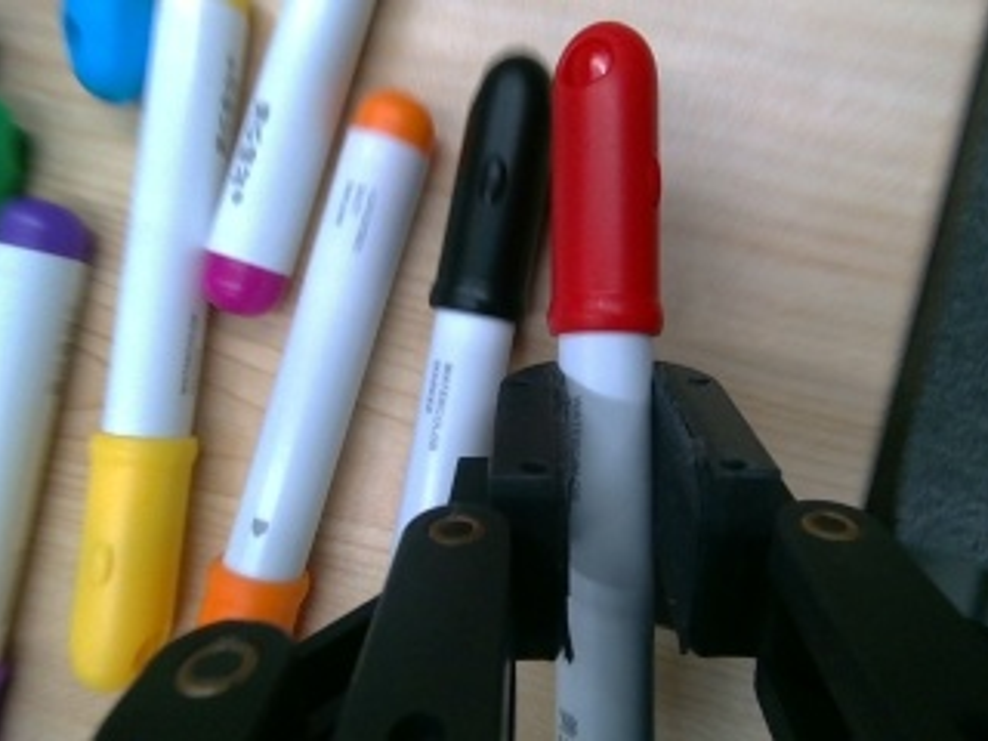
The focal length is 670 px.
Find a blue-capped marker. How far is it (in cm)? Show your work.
Pixel: (118, 41)
Endpoints: (69, 52), (146, 52)
Apparent size = 146 − 69 = 77 px
Actual size ≈ 1.4 cm
Distance = focal length × actual size / apparent size = 670 × 1.4 / 77 = 12.2 cm
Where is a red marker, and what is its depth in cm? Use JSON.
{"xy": [606, 313], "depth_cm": 8.9}
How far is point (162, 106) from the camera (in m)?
0.124
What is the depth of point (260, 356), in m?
0.133
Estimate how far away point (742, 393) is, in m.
0.127
